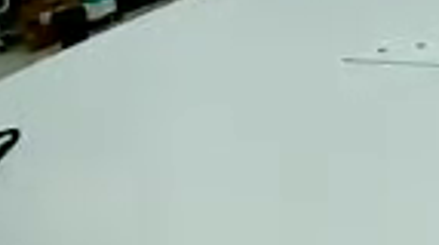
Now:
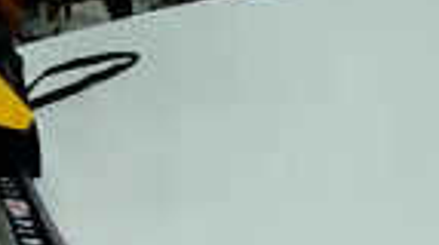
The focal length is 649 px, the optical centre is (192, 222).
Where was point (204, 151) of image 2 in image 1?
[135, 217]
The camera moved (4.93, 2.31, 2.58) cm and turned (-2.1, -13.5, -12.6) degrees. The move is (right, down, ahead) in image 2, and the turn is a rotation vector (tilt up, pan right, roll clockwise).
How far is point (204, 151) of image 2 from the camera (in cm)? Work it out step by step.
Same point in image 1: (135, 217)
Lens distortion: small
Without the rotation = (135, 217) rotated by (2.1, 13.5, 12.6) degrees = (293, 198)
Shift in x = 293 - 204 = 89 px
Pixels from centre = 293 - 192 = 101 px
Depth = (focal length * move right - pixels from centre * move ahead) / shift = (649 * 4.93 - 101 * 2.58) / 89 = (3199.57 - 260.58) / 89 = 2938.99 / 89 = 33.0 cm
